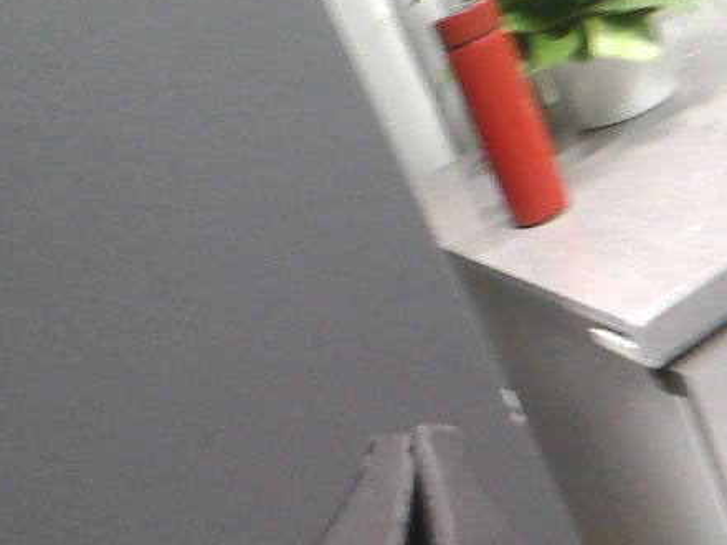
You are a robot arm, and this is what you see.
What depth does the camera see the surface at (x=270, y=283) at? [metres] 0.43m
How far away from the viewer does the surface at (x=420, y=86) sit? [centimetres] 114cm
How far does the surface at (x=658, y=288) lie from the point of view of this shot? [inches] 25in
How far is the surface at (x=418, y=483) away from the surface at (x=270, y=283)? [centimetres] 34cm
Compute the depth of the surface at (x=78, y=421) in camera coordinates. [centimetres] 40cm
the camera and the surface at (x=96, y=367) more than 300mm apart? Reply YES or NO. YES
